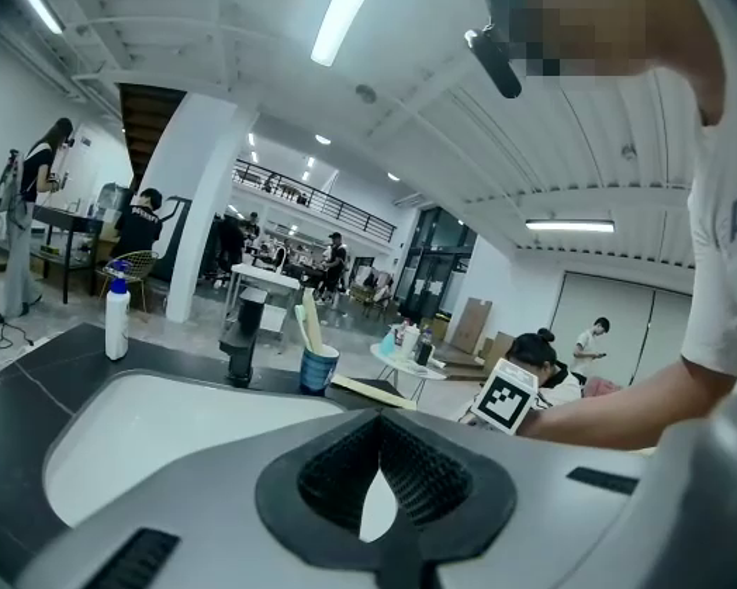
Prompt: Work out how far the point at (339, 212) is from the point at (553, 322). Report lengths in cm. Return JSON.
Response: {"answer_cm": 481.4}

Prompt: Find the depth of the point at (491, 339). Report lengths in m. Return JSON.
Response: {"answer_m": 4.070}

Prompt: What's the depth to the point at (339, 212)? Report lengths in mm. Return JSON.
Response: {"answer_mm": 4388}

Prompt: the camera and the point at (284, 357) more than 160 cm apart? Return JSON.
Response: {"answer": true}

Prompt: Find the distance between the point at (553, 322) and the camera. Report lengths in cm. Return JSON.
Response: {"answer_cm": 320.7}

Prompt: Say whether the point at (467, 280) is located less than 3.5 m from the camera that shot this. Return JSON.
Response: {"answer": false}

